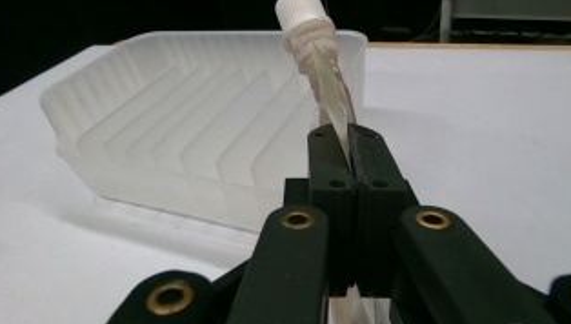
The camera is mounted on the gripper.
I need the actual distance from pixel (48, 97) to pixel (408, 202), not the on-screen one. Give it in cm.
~31.5 cm.
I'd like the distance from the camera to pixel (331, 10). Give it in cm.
~199.6 cm.
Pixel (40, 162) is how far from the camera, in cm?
~41.0 cm.
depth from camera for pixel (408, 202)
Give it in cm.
~7.9 cm.
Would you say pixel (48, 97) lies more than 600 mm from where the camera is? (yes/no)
No.
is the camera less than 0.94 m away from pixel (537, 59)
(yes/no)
Yes.
